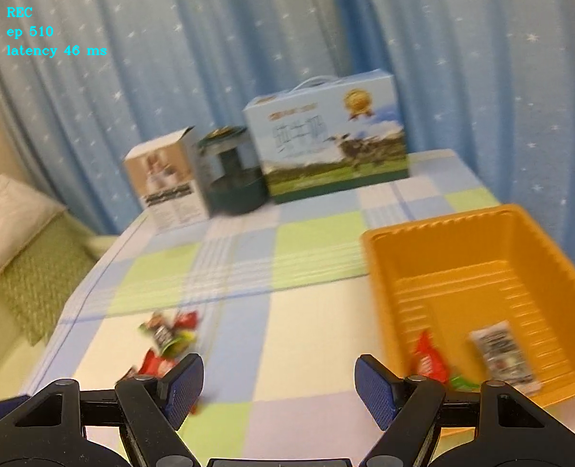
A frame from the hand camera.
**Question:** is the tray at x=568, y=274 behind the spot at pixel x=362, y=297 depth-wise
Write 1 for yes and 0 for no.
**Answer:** 0

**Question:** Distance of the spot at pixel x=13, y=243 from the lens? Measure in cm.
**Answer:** Approximately 102.3 centimetres.

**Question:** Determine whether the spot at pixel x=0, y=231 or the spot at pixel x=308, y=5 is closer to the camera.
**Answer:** The spot at pixel x=308, y=5.

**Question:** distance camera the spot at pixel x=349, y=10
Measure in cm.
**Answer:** Approximately 71.5 centimetres.

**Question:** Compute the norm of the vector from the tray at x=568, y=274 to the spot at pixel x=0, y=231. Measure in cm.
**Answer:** Approximately 150.3 centimetres.

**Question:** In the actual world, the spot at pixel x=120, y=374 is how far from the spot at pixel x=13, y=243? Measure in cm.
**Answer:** Approximately 98.6 centimetres.

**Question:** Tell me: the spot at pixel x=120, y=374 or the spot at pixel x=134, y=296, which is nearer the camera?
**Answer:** The spot at pixel x=120, y=374.

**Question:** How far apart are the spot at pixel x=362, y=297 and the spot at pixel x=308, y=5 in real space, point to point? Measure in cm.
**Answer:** Approximately 62.0 centimetres.

